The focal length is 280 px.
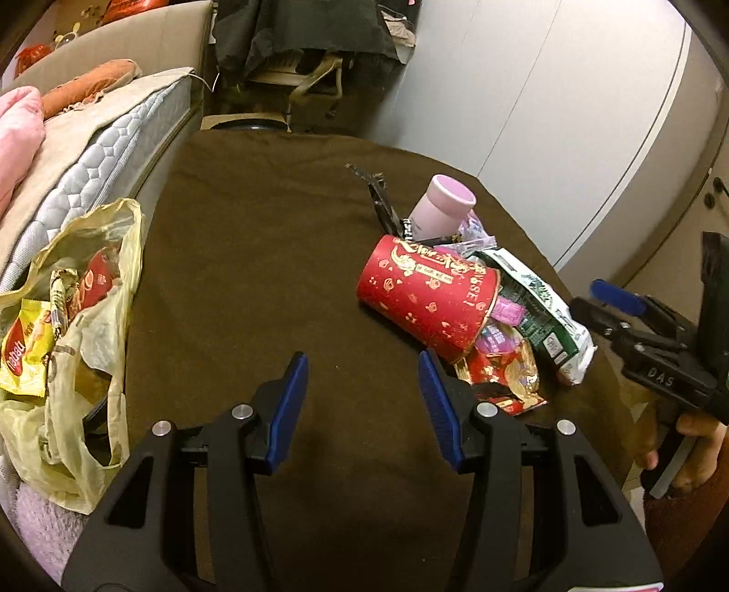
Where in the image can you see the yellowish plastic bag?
(91, 364)

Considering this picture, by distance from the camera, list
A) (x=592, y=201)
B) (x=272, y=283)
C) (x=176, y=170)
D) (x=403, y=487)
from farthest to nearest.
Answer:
(x=592, y=201), (x=176, y=170), (x=272, y=283), (x=403, y=487)

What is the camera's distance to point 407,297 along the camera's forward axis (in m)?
0.171

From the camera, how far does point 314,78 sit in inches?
30.74

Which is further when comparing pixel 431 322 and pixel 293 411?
pixel 431 322

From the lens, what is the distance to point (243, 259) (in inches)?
7.71

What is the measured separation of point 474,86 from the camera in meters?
0.677

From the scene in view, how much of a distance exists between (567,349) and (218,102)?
1.656m

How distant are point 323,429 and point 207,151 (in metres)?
0.318

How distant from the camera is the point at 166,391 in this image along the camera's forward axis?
121 mm

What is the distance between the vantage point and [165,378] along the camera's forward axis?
12.5 centimetres

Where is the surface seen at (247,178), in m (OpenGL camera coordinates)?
(-0.118, 0.117, -0.257)

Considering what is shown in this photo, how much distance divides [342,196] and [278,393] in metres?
0.245

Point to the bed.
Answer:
(91, 150)

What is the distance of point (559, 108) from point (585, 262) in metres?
0.382

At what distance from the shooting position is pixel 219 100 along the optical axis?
1.073 metres

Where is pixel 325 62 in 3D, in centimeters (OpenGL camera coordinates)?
(-13.0, 82.4, -74.8)

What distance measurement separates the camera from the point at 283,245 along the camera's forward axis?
218mm

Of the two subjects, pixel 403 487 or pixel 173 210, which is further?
pixel 173 210
